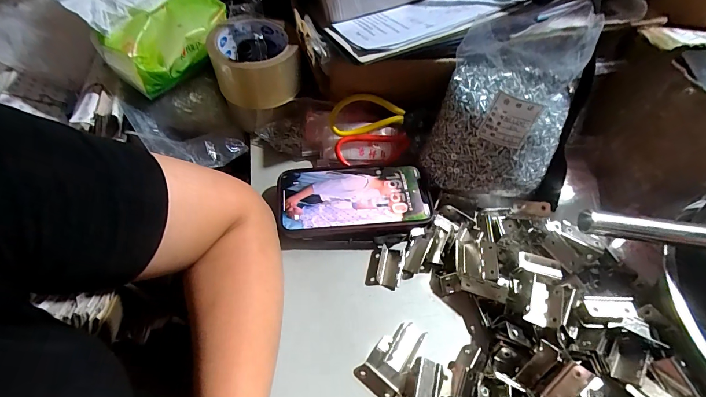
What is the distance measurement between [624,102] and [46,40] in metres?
0.667

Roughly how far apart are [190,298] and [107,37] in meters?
0.282

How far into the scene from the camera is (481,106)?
1.054 feet

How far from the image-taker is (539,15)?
1.114ft

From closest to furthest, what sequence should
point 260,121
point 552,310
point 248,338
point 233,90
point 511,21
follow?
1. point 248,338
2. point 552,310
3. point 511,21
4. point 233,90
5. point 260,121

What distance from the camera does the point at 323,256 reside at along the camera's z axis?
1.180 feet

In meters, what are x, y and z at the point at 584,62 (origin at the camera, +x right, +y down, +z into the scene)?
(0.196, -0.115, 0.292)

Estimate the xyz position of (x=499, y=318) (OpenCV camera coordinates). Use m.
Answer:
(0.136, 0.111, 0.320)

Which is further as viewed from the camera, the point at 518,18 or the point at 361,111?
the point at 361,111

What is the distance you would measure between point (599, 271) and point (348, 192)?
0.851 feet

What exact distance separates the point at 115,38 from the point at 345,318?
366 mm

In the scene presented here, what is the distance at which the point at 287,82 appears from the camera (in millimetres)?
378

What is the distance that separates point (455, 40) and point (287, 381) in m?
0.349

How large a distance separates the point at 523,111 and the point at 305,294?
0.862 feet

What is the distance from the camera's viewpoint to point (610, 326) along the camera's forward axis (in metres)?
0.291

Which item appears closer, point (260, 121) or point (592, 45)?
point (592, 45)

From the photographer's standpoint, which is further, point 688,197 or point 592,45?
point 688,197

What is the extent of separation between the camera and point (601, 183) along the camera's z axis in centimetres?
39.7

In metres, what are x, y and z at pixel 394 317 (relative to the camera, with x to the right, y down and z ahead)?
(0.039, 0.113, 0.329)

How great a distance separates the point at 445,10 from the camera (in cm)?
36.5

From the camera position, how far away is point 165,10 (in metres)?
0.364

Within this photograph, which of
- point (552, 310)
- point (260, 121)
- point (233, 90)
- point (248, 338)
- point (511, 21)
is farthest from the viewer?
point (260, 121)

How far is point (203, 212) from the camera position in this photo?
26.3 centimetres
